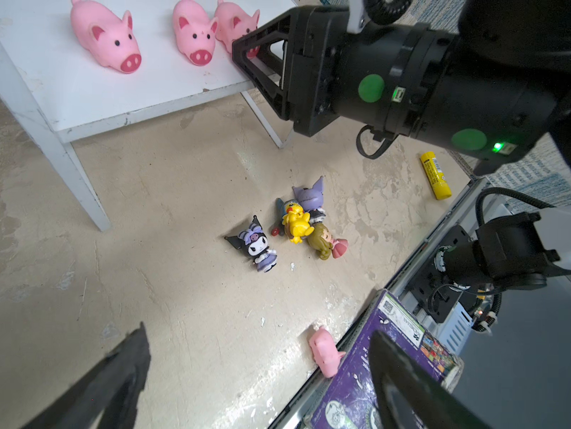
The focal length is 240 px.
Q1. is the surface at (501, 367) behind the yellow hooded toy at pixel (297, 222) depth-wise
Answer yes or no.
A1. yes

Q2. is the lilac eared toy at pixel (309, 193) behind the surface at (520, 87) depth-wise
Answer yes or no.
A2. yes

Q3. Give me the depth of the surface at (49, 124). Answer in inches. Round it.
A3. 5 inches

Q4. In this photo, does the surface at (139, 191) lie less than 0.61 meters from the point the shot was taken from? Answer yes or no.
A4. yes

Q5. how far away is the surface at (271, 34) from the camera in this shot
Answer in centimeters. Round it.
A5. 17 centimeters

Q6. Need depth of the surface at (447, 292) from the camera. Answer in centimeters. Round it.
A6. 44 centimeters

